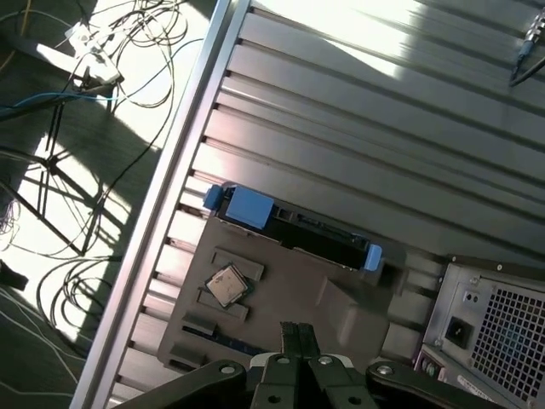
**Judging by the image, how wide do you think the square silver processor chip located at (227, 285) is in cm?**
3.5

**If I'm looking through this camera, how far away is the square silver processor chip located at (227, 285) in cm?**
35.0

